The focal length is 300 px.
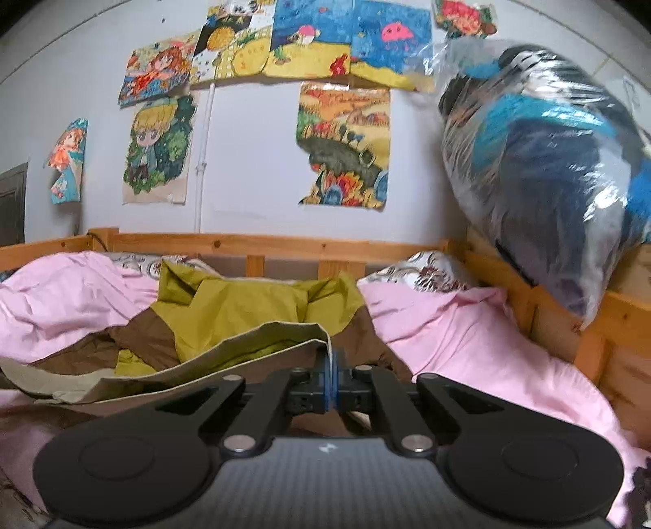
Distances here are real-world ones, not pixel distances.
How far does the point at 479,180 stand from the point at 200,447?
507 millimetres

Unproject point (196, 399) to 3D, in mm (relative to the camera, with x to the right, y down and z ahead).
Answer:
(-37, 33, 74)

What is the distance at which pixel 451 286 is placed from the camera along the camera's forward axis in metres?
0.558

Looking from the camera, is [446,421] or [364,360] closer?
[446,421]

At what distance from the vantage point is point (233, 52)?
682 mm

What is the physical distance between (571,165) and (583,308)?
0.538 ft

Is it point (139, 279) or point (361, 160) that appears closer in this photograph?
point (139, 279)

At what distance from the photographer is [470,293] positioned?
0.510 m

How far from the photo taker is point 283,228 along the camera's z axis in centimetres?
81.1

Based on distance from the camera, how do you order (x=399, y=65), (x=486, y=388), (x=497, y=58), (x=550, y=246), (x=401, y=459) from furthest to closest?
(x=399, y=65) > (x=497, y=58) > (x=486, y=388) > (x=550, y=246) > (x=401, y=459)

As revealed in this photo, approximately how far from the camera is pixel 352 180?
2.566 feet

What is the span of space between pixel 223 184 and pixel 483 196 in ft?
2.217

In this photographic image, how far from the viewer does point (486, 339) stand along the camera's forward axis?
431mm

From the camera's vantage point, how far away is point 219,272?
788 millimetres

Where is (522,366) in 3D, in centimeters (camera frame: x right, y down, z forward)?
(27.7, 11.9, 35.5)

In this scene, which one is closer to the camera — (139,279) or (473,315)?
(473,315)

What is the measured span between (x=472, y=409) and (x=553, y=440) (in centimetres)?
2.7

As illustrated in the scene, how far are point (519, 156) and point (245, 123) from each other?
717 millimetres

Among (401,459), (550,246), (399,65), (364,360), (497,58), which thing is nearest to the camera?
(401,459)

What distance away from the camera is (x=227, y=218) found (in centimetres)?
80.9

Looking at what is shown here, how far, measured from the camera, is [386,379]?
3.61 inches

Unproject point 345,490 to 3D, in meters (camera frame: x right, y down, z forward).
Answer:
(0.003, 0.035, 0.043)

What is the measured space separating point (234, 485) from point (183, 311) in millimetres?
572
